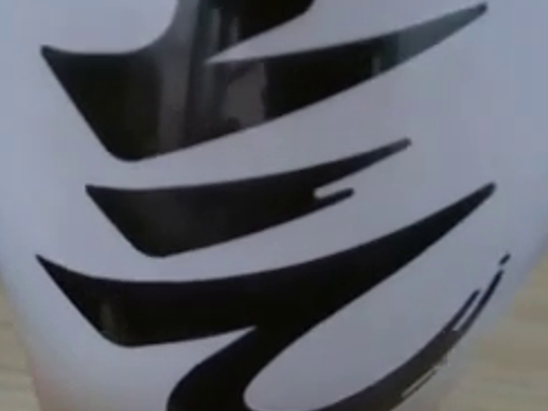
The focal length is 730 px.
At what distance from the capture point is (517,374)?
0.23 metres

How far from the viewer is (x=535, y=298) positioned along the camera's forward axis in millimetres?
259

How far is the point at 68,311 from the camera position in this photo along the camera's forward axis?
7.0cm

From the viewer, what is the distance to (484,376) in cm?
23.1
